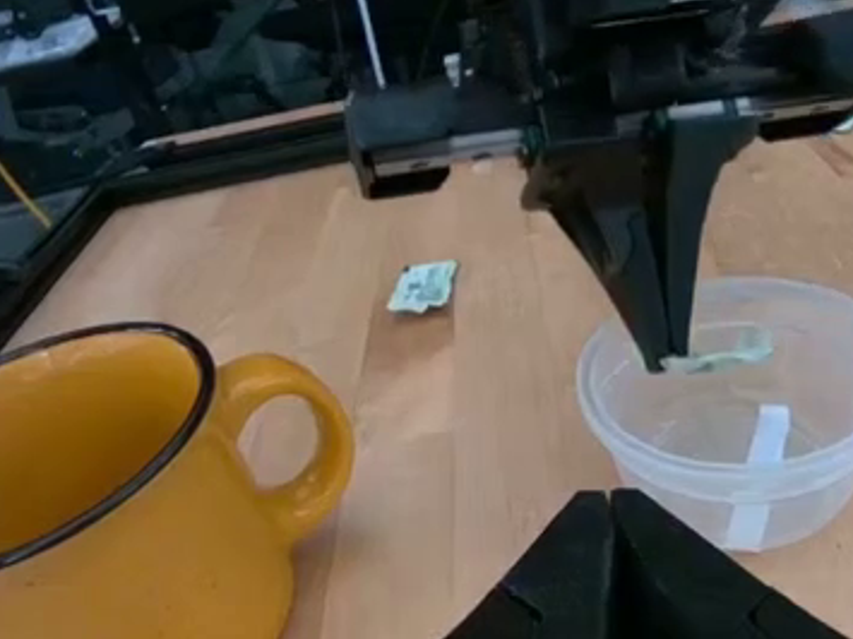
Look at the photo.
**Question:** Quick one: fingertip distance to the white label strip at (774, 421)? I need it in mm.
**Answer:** 220mm

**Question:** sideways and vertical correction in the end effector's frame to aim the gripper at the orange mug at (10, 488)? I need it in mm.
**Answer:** Left 182mm, down 66mm

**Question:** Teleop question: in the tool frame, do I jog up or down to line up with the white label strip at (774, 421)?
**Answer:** Down

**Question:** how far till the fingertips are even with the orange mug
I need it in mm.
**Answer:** 140mm

